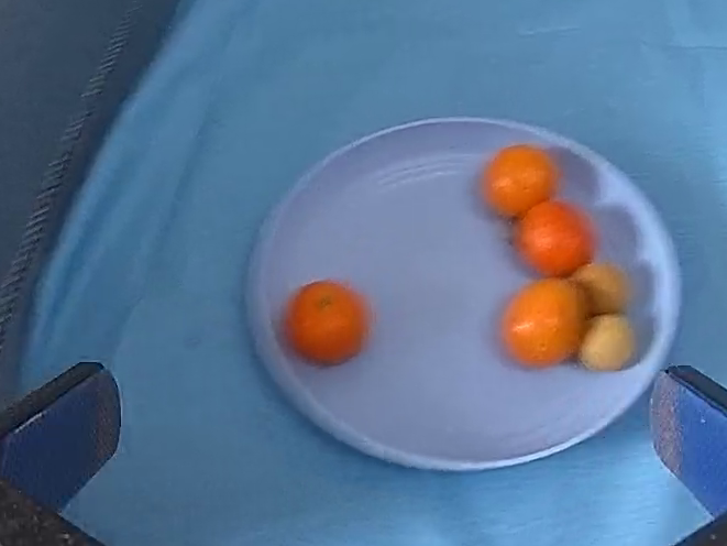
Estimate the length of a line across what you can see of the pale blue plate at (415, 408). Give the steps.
Real size: about 20.0 cm
Edge pixels: (245, 294), (681, 294)
Size in pixels = 681 - 245 = 436 px
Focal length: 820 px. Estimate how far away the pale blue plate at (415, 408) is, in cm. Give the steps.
Depth = focal length * real size / size in pixels = 820 * 20.0 / 436 = 37.6 cm
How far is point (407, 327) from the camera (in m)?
0.38
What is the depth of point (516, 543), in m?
0.31
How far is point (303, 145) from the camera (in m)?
0.46
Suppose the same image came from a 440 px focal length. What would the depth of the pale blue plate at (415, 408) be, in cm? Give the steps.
Depth = focal length * real size / size in pixels = 440 * 20.0 / 436 = 20.2 cm
